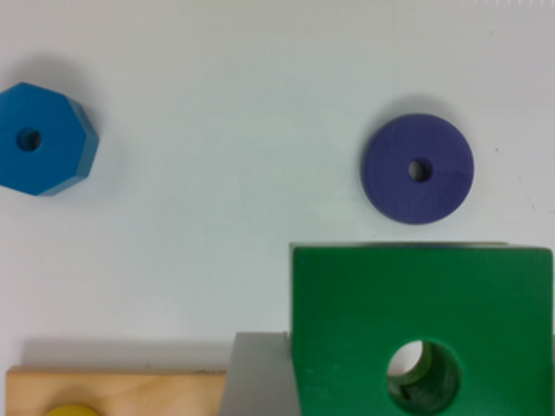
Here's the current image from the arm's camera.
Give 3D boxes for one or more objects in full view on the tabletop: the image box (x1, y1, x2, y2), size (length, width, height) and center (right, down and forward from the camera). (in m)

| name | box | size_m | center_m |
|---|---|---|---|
| purple round disc | [361, 114, 473, 224] | [0.076, 0.074, 0.015] | [0.098, -0.027, 0.380] |

